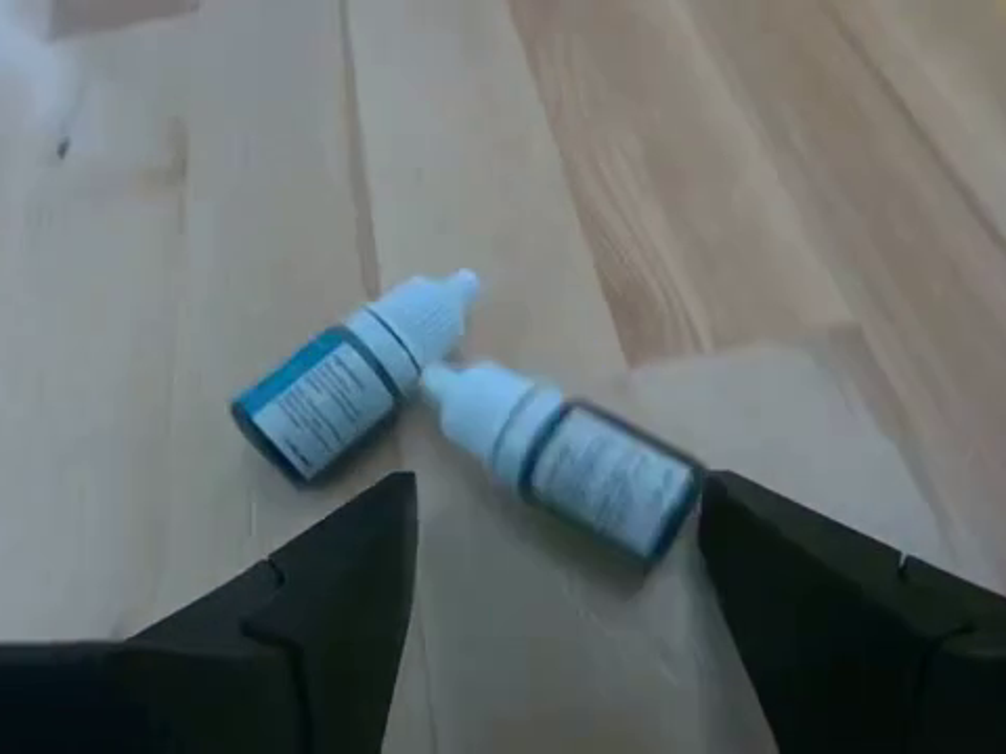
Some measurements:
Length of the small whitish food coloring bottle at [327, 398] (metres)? 0.048
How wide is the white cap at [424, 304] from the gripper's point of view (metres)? 0.014
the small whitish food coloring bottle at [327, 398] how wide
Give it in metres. 0.017
